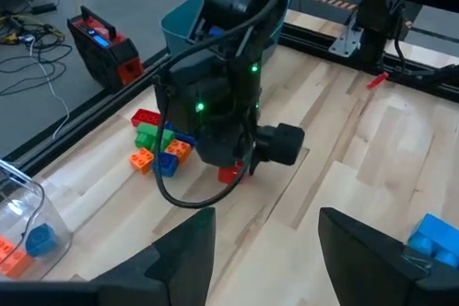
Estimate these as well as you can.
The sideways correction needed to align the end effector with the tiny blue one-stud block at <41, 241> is 272 millimeters left.
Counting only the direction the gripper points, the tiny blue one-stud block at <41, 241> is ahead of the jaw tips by 231 millimeters.
